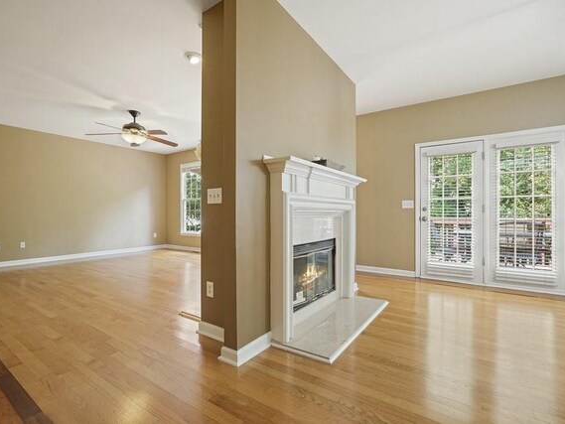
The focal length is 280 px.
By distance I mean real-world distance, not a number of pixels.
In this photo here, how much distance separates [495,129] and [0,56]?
6145 millimetres

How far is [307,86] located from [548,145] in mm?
3270

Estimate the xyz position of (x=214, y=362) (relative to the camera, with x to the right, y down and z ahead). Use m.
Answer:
(-0.46, 1.04, 1.90)

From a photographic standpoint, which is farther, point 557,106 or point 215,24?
point 557,106

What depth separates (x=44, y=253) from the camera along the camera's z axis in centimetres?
571

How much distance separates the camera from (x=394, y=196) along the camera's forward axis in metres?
4.57

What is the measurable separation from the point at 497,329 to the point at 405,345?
3.25ft

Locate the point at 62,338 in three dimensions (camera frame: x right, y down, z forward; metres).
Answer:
(-1.80, 1.03, 2.25)

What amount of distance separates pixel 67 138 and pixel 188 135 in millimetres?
2618

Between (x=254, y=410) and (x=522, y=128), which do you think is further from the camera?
(x=522, y=128)

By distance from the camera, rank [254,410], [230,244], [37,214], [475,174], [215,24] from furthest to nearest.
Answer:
1. [37,214]
2. [475,174]
3. [215,24]
4. [230,244]
5. [254,410]

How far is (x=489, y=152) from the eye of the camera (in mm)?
3890

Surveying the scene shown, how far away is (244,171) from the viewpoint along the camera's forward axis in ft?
6.51

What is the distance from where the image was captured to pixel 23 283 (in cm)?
399

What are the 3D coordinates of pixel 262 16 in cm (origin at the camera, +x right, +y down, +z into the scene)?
(-16, -155, 219)

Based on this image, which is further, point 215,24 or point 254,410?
point 215,24

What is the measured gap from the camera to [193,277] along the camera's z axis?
433cm

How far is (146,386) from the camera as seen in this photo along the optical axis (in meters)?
1.63

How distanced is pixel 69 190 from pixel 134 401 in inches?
244

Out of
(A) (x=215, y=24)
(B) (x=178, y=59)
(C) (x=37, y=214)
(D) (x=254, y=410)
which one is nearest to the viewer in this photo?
(D) (x=254, y=410)

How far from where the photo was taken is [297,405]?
147 centimetres

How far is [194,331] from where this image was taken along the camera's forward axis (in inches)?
94.5

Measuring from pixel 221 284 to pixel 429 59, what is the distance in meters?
3.34
